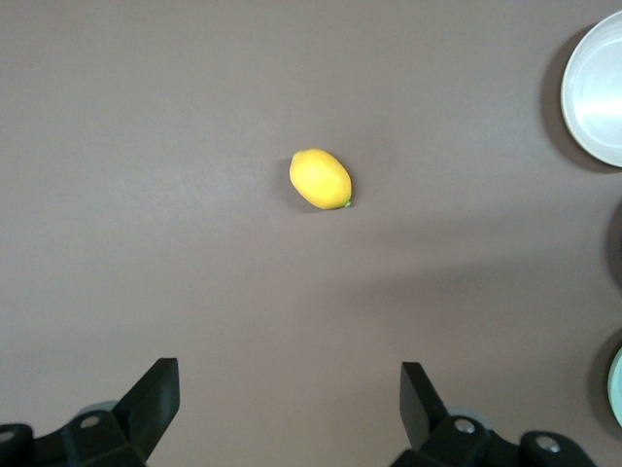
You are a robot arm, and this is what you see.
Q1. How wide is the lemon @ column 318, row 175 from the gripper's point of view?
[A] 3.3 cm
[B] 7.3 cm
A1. [B] 7.3 cm

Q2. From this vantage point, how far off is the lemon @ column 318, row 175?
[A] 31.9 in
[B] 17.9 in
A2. [B] 17.9 in

